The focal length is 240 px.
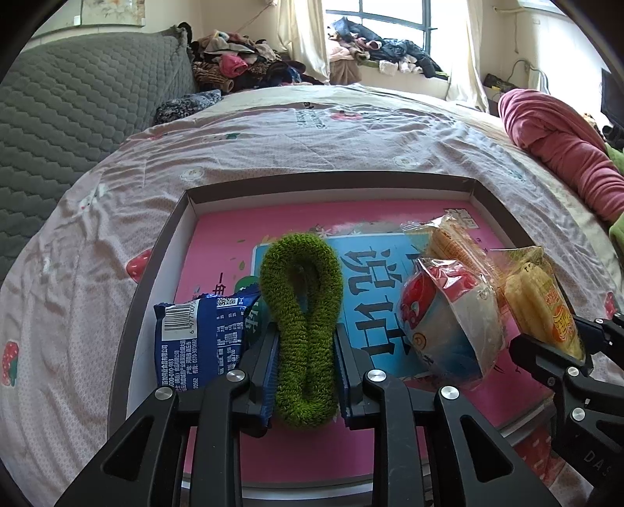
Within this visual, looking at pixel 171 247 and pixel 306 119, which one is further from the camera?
pixel 306 119

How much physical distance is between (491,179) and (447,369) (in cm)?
31.3

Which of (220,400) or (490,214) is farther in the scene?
(490,214)

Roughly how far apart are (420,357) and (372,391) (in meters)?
0.050

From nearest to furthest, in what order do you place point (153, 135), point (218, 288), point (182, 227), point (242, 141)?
point (218, 288), point (182, 227), point (242, 141), point (153, 135)

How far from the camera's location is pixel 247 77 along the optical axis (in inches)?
43.86

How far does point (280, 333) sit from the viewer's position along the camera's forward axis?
4.03 inches

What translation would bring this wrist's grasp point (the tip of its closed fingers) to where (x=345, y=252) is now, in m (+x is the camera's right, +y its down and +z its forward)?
(0.027, -0.045, 0.044)

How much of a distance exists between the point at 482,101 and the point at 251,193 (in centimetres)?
268.1

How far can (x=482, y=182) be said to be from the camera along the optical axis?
9.56 inches

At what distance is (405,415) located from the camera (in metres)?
0.055

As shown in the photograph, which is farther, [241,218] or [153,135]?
[153,135]

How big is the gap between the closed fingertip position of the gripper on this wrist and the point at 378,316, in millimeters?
44

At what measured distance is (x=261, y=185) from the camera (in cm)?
20.3

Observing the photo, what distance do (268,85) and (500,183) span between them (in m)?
1.483

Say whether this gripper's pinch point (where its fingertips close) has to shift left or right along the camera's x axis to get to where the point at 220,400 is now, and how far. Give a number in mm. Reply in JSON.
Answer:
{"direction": "left", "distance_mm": 26}

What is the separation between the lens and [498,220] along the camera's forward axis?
0.590 ft

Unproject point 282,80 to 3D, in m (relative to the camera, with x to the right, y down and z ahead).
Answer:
(-0.166, -1.227, 1.237)

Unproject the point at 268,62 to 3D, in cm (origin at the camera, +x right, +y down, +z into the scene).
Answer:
(-25.9, -133.5, 114.1)

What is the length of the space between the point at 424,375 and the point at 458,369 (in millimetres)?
32

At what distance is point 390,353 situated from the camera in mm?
123

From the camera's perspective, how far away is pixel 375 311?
5.57 inches

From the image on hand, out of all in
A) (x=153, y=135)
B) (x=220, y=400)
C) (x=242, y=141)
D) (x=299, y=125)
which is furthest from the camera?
(x=153, y=135)

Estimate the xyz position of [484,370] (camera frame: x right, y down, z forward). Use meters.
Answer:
(0.078, 0.046, 0.078)

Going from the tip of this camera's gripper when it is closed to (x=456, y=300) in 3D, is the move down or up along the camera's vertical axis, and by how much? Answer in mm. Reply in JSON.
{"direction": "up", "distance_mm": 20}

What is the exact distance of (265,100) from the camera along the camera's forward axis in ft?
2.370

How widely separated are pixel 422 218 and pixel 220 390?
206 mm
